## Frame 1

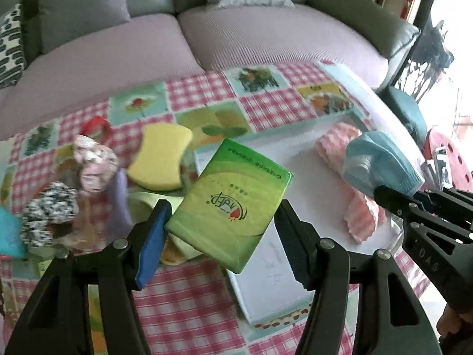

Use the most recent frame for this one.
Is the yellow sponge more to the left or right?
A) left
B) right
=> A
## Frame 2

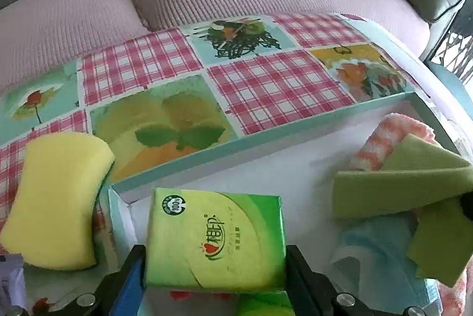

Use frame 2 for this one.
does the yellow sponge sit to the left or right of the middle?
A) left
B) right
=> A
